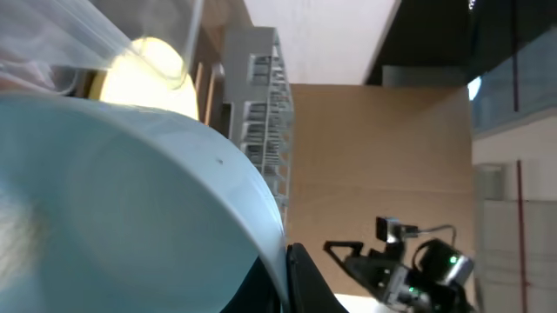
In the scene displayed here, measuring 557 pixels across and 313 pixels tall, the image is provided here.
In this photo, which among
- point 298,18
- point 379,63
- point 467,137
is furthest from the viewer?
point 467,137

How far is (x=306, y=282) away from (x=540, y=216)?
2.492m

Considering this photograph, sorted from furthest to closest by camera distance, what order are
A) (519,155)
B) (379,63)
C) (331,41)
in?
1. (519,155)
2. (379,63)
3. (331,41)

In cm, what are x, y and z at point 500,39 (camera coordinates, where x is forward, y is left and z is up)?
(89.6, -70.3, 38.0)

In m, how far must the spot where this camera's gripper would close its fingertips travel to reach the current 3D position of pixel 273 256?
0.025

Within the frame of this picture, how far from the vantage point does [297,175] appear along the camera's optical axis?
111.0 cm

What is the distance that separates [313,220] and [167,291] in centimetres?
98.9

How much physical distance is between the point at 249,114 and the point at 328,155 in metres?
0.630

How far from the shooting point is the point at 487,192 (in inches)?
75.84

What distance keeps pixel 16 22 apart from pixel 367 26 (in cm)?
75.5

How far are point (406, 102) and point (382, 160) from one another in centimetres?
24.9

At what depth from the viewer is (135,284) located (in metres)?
0.124

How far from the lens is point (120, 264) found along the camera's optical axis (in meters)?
0.122

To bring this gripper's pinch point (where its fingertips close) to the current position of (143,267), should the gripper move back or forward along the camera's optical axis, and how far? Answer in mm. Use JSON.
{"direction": "forward", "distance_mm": 30}

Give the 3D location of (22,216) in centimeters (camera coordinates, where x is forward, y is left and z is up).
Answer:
(9.7, 9.0, -2.0)

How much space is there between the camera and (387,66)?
1013mm

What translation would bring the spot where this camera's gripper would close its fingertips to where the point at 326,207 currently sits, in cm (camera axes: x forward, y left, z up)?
(99.0, -17.5, -15.6)

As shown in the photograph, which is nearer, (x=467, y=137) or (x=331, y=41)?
(x=331, y=41)

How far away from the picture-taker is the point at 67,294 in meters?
0.110

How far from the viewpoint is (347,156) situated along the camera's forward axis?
1.097 m

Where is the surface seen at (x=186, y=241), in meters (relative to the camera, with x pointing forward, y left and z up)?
(0.124, 0.042, -0.037)

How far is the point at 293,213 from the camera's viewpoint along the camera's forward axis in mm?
1095

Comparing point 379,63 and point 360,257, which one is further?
point 379,63

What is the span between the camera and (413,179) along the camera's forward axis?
106.0cm

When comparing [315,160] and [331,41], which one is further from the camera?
[315,160]

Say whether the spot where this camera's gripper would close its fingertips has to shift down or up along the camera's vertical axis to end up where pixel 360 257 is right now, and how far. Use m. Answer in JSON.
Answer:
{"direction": "down", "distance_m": 0.126}

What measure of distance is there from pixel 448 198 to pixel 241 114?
89.7 centimetres
